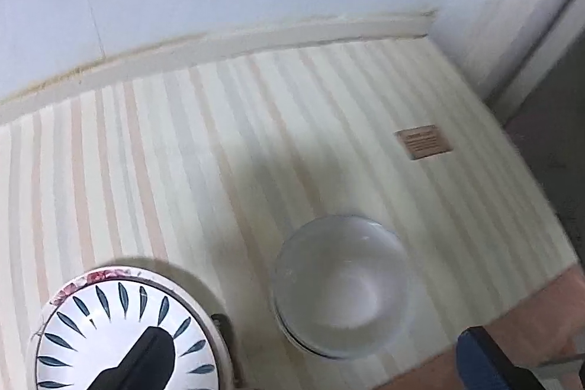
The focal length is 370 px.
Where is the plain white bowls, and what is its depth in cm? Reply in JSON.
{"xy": [341, 285], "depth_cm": 34.1}
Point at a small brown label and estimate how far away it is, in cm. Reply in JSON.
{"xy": [421, 141], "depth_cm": 47.5}
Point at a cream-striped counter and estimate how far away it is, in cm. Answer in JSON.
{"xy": [193, 155], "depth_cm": 40.7}
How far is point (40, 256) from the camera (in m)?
0.325
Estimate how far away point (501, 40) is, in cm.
48.5
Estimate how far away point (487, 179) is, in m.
0.474
